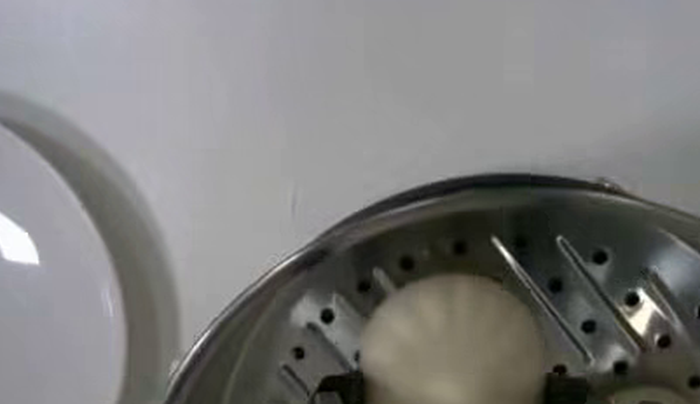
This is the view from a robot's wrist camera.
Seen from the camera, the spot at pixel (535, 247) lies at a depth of 24.7cm.
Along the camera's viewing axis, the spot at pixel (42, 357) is 45.4cm out.
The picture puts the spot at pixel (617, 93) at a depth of 37.1cm.
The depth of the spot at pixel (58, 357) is 45.1cm.
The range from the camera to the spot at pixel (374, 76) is 39.8cm.
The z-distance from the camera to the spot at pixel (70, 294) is 44.3cm.
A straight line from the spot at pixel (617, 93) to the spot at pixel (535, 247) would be 18.3cm long.
